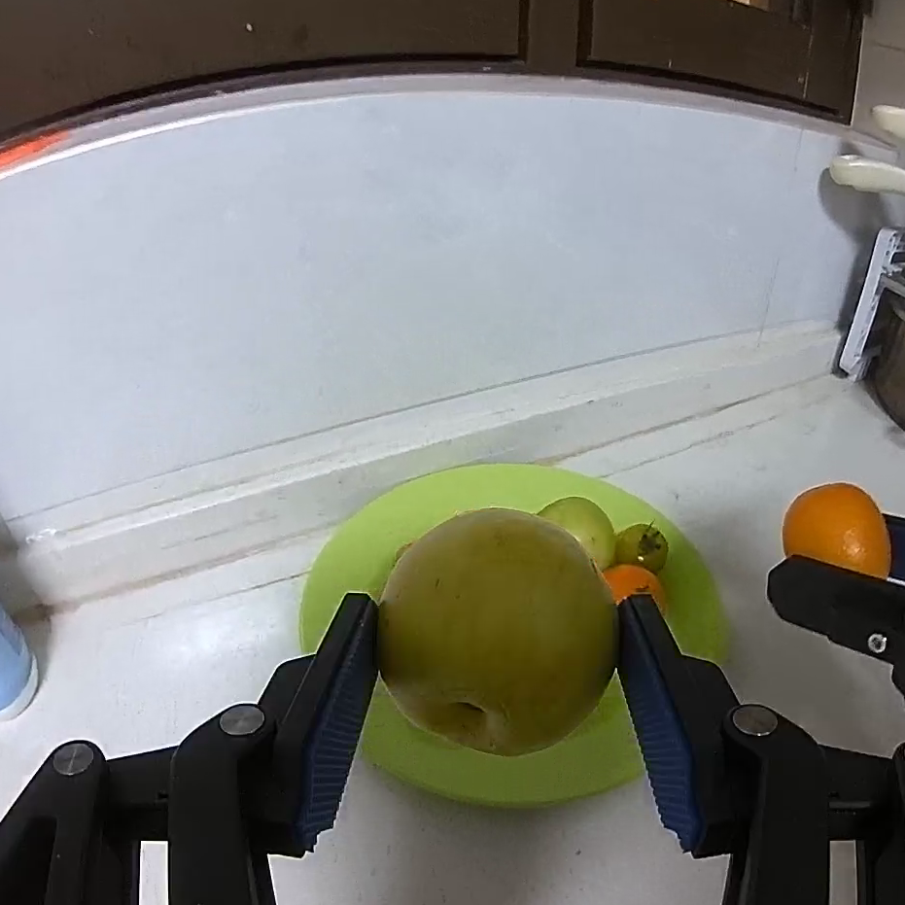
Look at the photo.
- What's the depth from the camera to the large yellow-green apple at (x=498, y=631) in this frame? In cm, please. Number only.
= 9.7
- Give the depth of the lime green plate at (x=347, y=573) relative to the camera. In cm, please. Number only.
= 30.9
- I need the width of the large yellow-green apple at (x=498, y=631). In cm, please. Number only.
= 4.5
